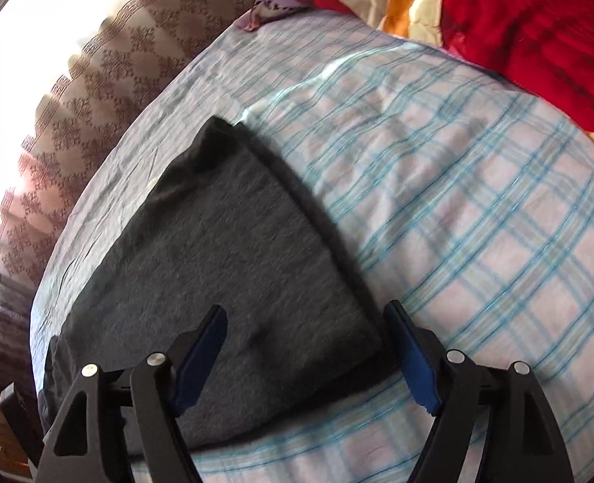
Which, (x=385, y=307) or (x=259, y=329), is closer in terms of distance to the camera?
(x=385, y=307)

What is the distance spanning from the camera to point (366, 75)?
171 millimetres

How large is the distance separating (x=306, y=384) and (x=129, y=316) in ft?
0.67

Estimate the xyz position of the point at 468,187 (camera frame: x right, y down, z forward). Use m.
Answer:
(0.084, -0.027, 0.104)

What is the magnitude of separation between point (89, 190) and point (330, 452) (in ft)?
2.35

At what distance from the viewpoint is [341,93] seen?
7.00 inches

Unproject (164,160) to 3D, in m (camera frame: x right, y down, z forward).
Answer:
(-0.183, -0.111, 0.306)

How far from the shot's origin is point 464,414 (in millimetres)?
43

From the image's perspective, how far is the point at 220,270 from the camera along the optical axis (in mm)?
164

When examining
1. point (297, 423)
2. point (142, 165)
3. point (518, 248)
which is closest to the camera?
point (518, 248)

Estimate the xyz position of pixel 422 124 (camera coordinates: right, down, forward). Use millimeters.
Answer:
(77, -72, 132)

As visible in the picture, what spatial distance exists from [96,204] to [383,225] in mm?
584

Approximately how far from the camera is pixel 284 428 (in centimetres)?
10.3

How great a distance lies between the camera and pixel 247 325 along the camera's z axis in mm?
138

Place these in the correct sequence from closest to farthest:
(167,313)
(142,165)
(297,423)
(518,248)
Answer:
(518,248) < (297,423) < (167,313) < (142,165)

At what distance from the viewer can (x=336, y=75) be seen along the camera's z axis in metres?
0.19

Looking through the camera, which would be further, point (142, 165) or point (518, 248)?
point (142, 165)

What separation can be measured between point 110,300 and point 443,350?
31.8 centimetres

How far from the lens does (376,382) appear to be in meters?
0.09

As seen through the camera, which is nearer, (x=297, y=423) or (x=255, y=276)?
(x=297, y=423)

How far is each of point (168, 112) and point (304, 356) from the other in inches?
18.87

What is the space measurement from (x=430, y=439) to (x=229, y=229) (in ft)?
0.54

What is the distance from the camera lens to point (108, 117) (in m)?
0.60
